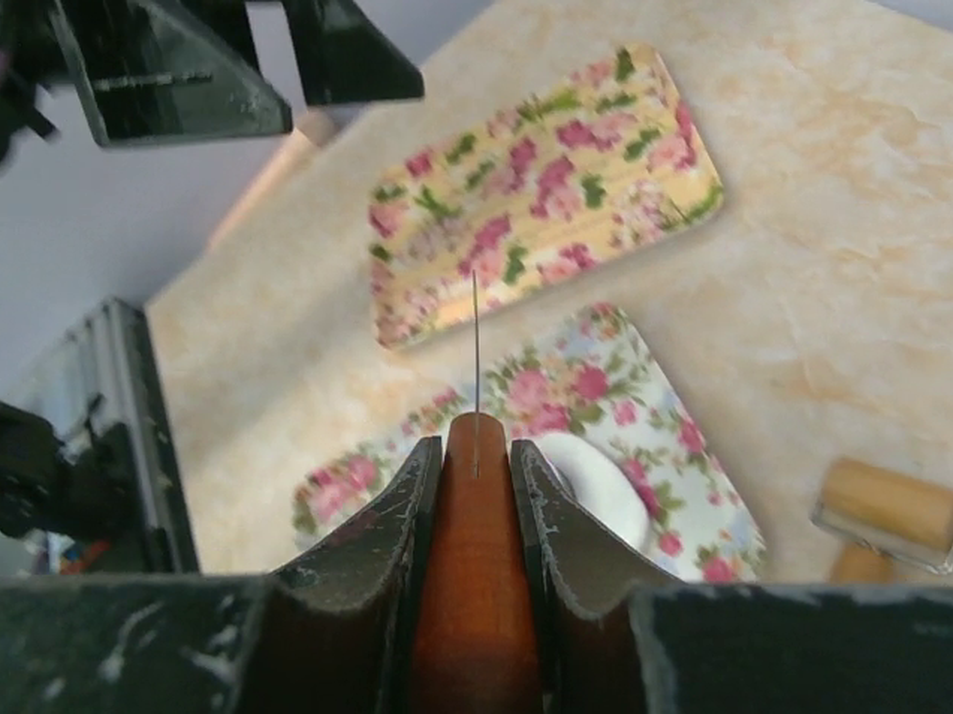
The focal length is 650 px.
Q: Which side of the frame should the arm head for if it wants to touch the brown wooden handle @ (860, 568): right or left?
A: Right.
Q: Suppose the brown wooden handle gets nudged to the right in the picture; would it end up more centred?
A: No.
